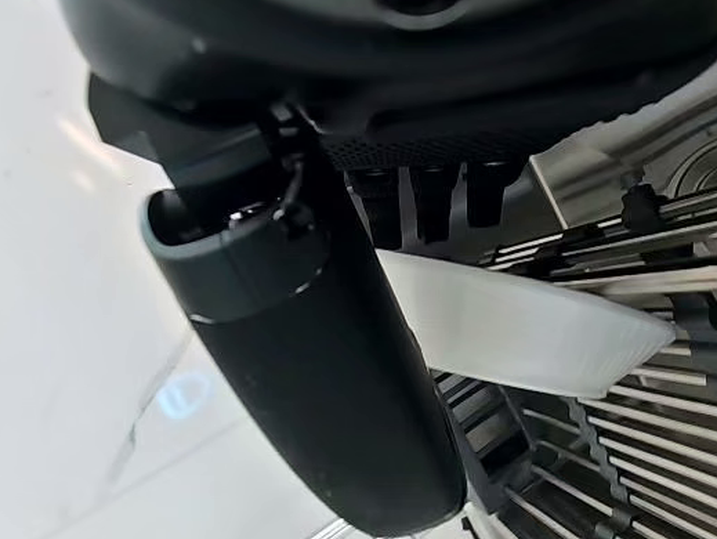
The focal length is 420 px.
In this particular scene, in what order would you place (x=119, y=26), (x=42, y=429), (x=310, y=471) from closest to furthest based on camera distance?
(x=119, y=26) → (x=310, y=471) → (x=42, y=429)

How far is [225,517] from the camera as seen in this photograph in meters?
0.454

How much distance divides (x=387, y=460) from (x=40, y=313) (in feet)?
1.634

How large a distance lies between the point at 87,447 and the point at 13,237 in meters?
0.227

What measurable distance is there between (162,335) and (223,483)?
0.175m

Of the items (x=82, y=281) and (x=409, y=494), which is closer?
(x=409, y=494)

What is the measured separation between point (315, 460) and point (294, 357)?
1.9cm

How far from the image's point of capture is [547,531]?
0.973 feet

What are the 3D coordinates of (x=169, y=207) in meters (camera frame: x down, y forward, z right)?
(-0.009, 0.061, -0.027)

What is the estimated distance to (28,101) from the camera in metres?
0.451

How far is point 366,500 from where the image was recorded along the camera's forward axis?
0.069 meters

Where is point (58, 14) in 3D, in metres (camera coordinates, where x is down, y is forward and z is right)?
(-0.271, 0.461, -0.319)

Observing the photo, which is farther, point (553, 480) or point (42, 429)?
point (42, 429)

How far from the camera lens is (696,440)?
0.189 metres

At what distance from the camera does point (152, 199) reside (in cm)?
6.3

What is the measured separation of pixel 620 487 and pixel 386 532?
247mm

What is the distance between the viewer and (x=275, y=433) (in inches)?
2.65

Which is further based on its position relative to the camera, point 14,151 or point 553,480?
point 14,151

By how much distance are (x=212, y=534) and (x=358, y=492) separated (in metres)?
0.481

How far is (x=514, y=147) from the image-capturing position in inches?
2.75

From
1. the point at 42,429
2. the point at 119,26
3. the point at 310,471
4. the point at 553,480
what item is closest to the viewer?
the point at 119,26

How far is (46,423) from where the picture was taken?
0.429 m

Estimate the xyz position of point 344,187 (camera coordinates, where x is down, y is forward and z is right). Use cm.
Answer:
(-1.3, 6.5, -0.2)
